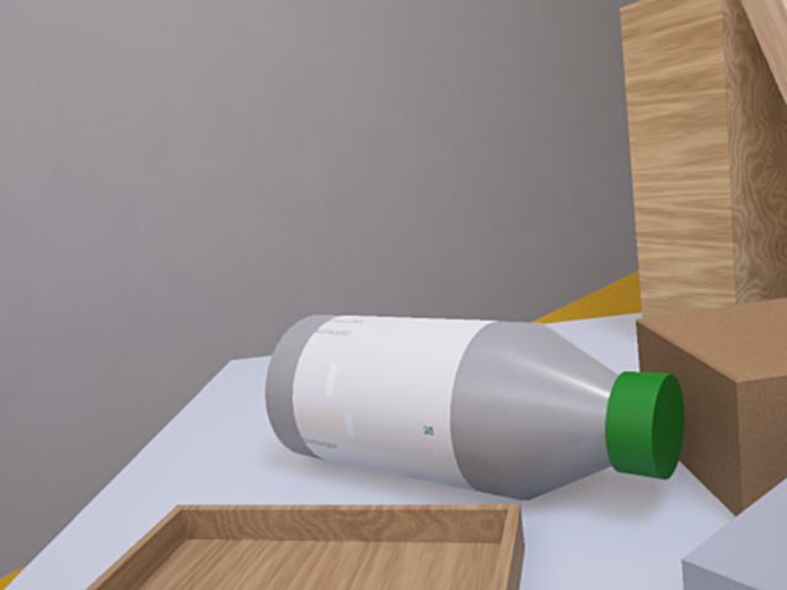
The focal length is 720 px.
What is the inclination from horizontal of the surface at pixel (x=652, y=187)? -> 90 degrees
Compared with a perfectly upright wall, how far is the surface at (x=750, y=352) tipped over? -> 90 degrees
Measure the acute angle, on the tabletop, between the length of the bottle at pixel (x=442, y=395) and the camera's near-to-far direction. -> 51 degrees
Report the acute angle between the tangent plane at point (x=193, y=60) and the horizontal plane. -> 90 degrees
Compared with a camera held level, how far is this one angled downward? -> 11 degrees
